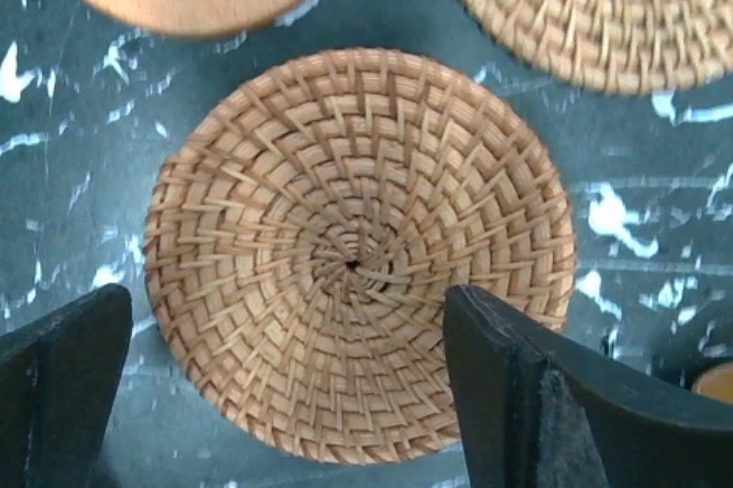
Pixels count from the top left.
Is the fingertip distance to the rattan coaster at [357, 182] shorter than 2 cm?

no

